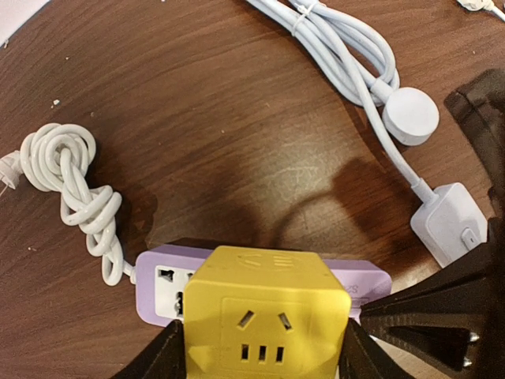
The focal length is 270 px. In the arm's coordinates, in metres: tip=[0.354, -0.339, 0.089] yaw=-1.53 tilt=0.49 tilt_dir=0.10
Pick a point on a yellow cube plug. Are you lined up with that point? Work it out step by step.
Yellow cube plug: pixel (264, 312)
Going straight down, the gripper lands at: (262, 334)
Error right in the picture ≈ 0.001 m
Error up in the picture ≈ 0.013 m
Picture right, in the arm's axes = (cos(yaw), sin(yaw)) = (cos(-1.53), sin(-1.53)) = (0.041, -0.999)
Picture up, in the arm's axes = (-sin(yaw), cos(yaw)) = (0.999, 0.041)
Move = error right * picture right + error up * picture up = 0.001 * (0.041, -0.999) + 0.013 * (0.999, 0.041) = (0.013, 0.000) m
Target = tip + move = (0.354, -0.339) + (0.013, 0.000) = (0.367, -0.339) m
Distance to move = sqrt(0.013^2 + 0.000^2) = 0.013 m
Lined up (within 0.02 m)? 0.013 < 0.02, so yes
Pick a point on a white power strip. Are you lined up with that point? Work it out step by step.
White power strip: pixel (450, 222)
Going straight down, the gripper lands at: (262, 334)
Error right in the picture ≈ 0.123 m
Error up in the picture ≈ 0.040 m
Picture right, in the arm's axes = (cos(yaw), sin(yaw)) = (cos(-1.53), sin(-1.53)) = (0.041, -0.999)
Picture up, in the arm's axes = (-sin(yaw), cos(yaw)) = (0.999, 0.041)
Move = error right * picture right + error up * picture up = 0.123 * (0.041, -0.999) + 0.040 * (0.999, 0.041) = (0.045, -0.121) m
Target = tip + move = (0.354, -0.339) + (0.045, -0.121) = (0.399, -0.460) m
Distance to move = sqrt(0.045^2 + (-0.121)^2) = 0.129 m
Lined up (within 0.02 m)? 0.129 >= 0.02, so no
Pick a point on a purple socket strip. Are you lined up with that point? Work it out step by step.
Purple socket strip: pixel (158, 279)
Going straight down, the gripper lands at: (262, 334)
Error right in the picture ≈ -0.065 m
Error up in the picture ≈ 0.006 m
Picture right, in the arm's axes = (cos(yaw), sin(yaw)) = (cos(-1.53), sin(-1.53)) = (0.041, -0.999)
Picture up, in the arm's axes = (-sin(yaw), cos(yaw)) = (0.999, 0.041)
Move = error right * picture right + error up * picture up = -0.065 * (0.041, -0.999) + 0.006 * (0.999, 0.041) = (0.003, 0.065) m
Target = tip + move = (0.354, -0.339) + (0.003, 0.065) = (0.357, -0.274) m
Distance to move = sqrt(0.003^2 + 0.065^2) = 0.065 m
Lined up (within 0.02 m)? 0.065 >= 0.02, so no
